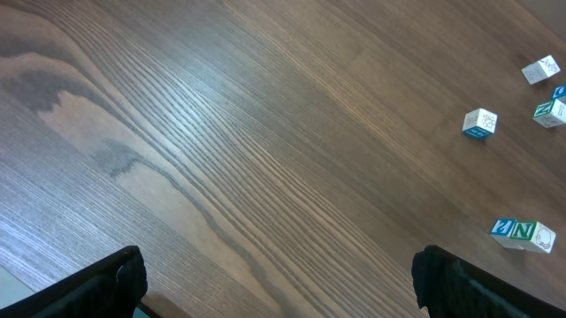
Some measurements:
Camera-to-spot at pixel (390, 67) range? About 44.2 centimeters from the camera.
what depth is the spot at pixel (509, 79) at Close to 47.5 centimeters.
Which one is deeper in the image, the spot at pixel (99, 196) or the spot at pixel (319, 123)? The spot at pixel (319, 123).
Which one is more in the foreground, the spot at pixel (543, 104) or the spot at pixel (174, 137)? The spot at pixel (174, 137) is nearer.
How far off is the spot at pixel (410, 174) from whoever took this picture? Looks like 41.5 centimeters.
How far would I have to move to get from the spot at pixel (319, 123) to the spot at pixel (543, 104) in a straight line? Somewhere around 37.7 centimeters.
How far would I have to move to get from the spot at pixel (174, 137) to the spot at pixel (410, 174) in a straight line? It comes to 33.2 centimeters.
